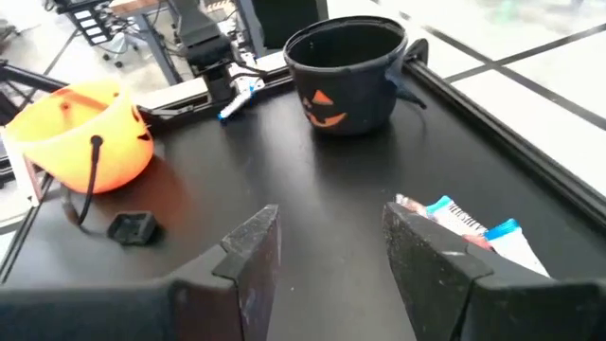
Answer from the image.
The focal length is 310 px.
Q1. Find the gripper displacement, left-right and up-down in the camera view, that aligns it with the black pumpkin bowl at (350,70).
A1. right by 5.0 centimeters / up by 3.5 centimeters

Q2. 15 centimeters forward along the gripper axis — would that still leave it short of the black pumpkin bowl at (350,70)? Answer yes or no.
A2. yes

